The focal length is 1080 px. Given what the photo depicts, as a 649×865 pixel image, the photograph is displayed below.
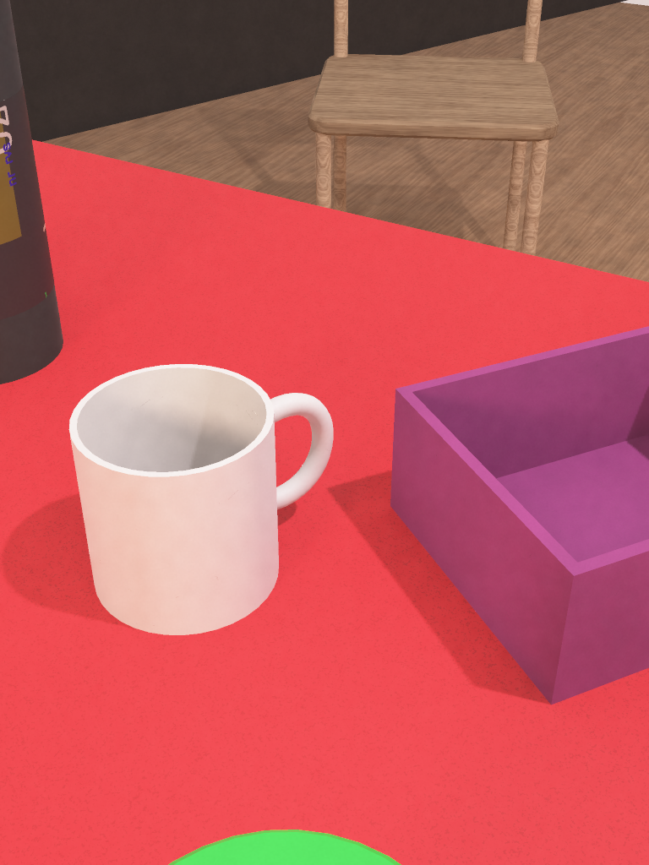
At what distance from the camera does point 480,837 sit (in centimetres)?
37.0

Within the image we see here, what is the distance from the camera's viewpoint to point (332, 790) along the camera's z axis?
1.265 ft

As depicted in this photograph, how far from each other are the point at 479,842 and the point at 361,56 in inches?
80.28

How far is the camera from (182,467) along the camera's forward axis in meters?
0.50

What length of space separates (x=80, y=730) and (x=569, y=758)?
0.18 meters

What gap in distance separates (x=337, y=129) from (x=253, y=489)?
5.089 ft

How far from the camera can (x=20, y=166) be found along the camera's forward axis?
0.57 m

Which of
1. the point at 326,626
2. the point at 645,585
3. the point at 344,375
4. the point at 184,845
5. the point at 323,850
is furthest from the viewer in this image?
the point at 344,375

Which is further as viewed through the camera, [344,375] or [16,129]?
[344,375]

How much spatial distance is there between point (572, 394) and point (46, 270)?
0.30 meters

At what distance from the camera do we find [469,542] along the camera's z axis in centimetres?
45.1

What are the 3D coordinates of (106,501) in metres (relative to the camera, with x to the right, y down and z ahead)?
(-0.084, 0.027, 0.418)

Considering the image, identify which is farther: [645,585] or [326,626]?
[326,626]

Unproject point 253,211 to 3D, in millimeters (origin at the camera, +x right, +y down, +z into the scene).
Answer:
(-54, -168, 817)

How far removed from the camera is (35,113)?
120.63 inches

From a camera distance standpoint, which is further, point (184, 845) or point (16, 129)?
point (16, 129)

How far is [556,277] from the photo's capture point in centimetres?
72.5

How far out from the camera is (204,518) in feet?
1.37

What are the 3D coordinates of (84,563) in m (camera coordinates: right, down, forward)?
(-0.108, 0.059, 0.486)

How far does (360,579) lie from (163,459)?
0.10m

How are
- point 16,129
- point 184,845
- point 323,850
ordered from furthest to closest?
1. point 16,129
2. point 184,845
3. point 323,850

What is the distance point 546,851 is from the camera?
0.36m

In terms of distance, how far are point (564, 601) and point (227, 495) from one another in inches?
5.22
